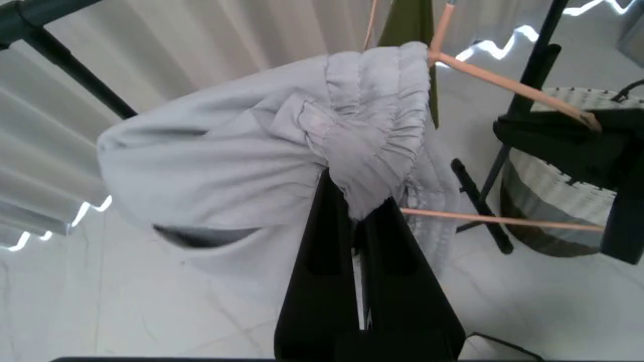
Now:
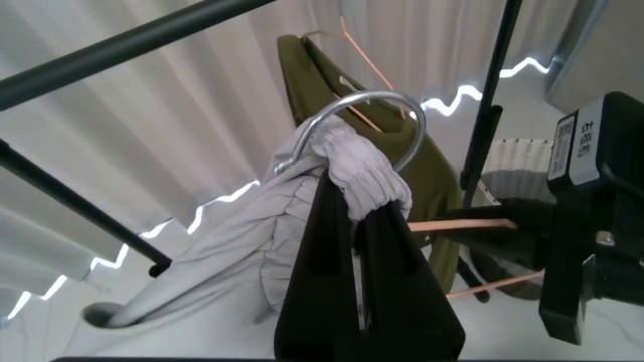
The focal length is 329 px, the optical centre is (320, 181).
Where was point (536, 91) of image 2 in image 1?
[608, 37]
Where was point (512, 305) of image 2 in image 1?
[538, 260]
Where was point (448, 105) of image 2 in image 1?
[501, 47]
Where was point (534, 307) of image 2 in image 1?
[559, 263]
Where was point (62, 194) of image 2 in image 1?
[115, 108]
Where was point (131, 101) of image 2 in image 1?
[172, 28]
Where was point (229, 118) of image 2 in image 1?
[267, 51]
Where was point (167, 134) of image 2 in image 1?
[206, 65]
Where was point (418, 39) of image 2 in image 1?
out of view
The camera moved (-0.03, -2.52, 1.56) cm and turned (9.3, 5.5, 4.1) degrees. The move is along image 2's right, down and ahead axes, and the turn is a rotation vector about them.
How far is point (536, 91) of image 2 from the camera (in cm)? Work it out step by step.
Same point in image 1: (608, 37)
Lens distortion: small
Corrected for the turn = (608, 37) rotated by (-9.3, -5.5, -4.1) degrees = (535, 88)
Disparity in y = 88 - 91 = -3 px, too small to triangulate
Estimated depth ≈ 171.3 cm
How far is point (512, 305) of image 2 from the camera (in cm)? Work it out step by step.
Same point in image 1: (538, 260)
Lens distortion: small
Corrected for the turn = (538, 260) rotated by (-9.3, -5.5, -4.1) degrees = (511, 298)
Disparity in y = 298 - 305 = -7 px, too small to triangulate
Estimated depth ≈ 114.0 cm
